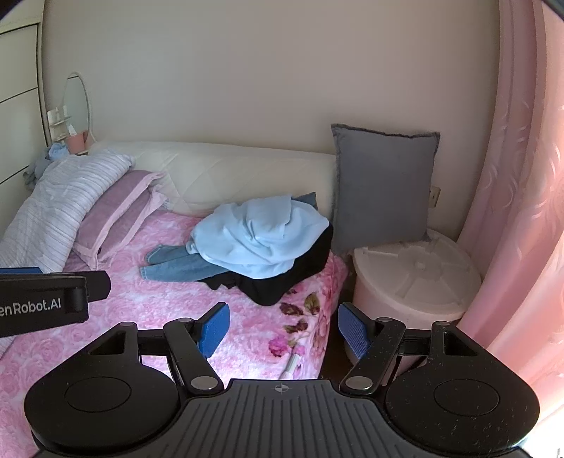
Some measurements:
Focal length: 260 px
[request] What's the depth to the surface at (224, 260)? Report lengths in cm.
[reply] Approximately 71 cm.
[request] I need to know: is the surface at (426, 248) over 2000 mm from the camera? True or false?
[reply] False.
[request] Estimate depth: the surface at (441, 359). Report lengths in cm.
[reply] Approximately 6 cm.
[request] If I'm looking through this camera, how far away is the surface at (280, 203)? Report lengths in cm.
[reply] Approximately 73 cm.
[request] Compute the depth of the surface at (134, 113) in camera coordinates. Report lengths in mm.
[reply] Approximately 1130 mm.
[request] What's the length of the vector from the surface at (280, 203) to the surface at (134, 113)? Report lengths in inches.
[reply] Approximately 42 in.
